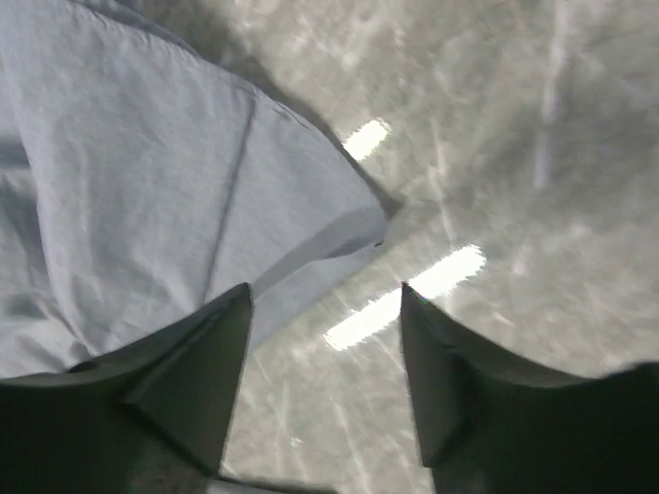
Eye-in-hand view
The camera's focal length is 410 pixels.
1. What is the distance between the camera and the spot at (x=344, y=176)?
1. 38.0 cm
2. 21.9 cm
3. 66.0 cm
2.
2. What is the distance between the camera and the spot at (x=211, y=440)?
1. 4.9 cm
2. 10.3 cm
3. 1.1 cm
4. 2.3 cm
2.
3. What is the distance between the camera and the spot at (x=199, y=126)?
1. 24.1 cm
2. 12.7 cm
1.
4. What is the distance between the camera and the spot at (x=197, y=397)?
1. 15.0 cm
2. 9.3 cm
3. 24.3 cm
2.
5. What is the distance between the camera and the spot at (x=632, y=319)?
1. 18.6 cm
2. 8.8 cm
1.
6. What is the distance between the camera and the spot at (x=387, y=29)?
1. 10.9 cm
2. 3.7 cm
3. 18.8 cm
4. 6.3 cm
3.
